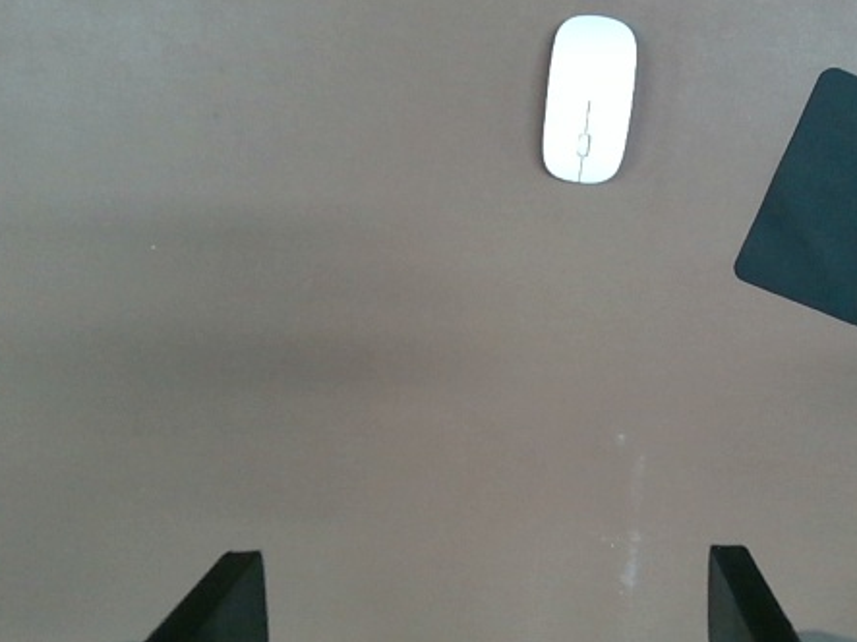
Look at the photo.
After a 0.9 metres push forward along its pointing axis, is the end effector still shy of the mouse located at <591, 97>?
No

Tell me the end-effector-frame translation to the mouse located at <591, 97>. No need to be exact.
2 inches right, 6 inches up, 14 inches forward

